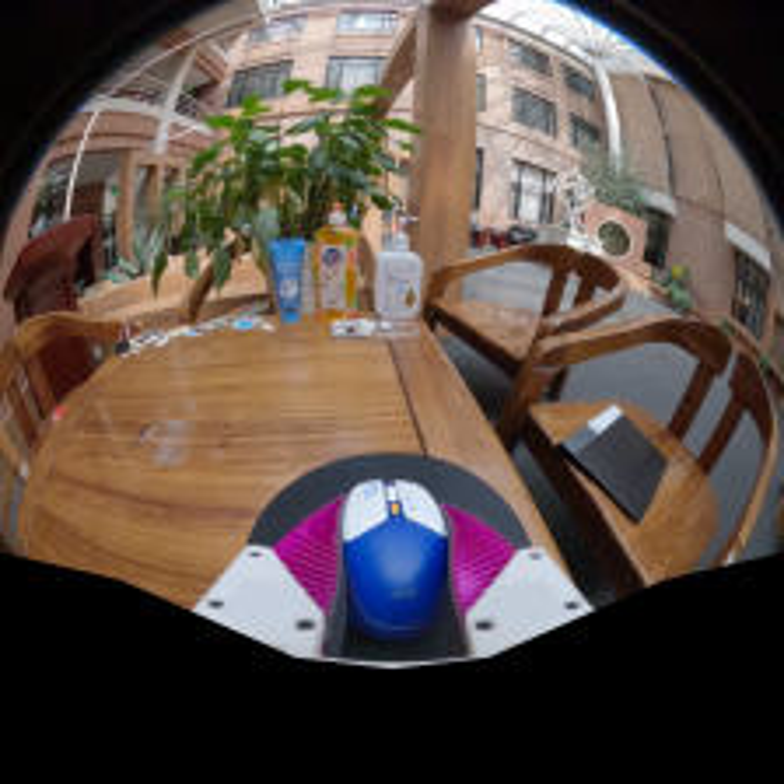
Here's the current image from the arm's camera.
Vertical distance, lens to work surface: 21 centimeters
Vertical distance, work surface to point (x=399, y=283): 7 centimeters
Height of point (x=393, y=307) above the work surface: 2 centimeters
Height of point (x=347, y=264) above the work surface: 10 centimeters
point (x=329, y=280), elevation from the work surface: 8 centimeters
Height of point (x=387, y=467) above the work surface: 0 centimeters
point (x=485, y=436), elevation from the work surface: 0 centimeters
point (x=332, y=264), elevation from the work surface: 11 centimeters
